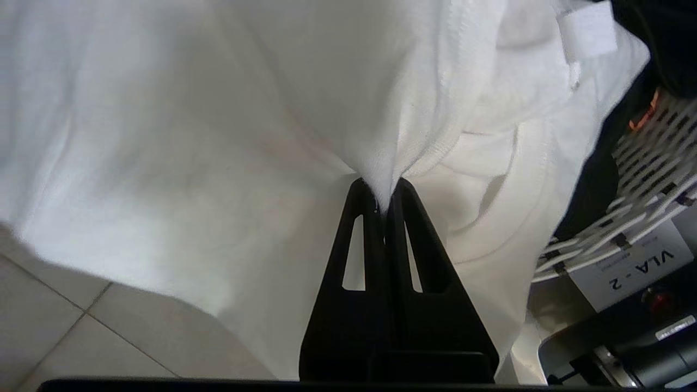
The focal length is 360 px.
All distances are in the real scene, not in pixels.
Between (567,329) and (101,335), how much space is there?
0.780 m

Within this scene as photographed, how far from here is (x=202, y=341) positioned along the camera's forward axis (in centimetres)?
68.6

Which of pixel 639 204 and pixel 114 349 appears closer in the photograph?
pixel 639 204

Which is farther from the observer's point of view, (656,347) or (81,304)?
(81,304)

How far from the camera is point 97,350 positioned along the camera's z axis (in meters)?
0.697

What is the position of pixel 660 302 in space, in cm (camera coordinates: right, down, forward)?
(32.0, 10.5, 36.0)

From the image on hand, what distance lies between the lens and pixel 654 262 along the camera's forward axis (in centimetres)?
34.0

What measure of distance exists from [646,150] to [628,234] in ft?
0.212

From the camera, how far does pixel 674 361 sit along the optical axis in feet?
1.330

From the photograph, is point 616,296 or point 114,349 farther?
point 114,349

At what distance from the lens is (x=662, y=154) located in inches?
9.54

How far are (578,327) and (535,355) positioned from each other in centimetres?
5.4

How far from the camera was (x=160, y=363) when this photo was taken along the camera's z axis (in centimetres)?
70.5

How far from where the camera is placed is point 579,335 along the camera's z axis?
14.97 inches

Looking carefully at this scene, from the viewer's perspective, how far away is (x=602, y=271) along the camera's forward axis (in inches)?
13.65

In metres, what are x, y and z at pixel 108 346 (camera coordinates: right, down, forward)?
(-0.461, 0.286, 0.694)

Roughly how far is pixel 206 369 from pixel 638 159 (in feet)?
2.498
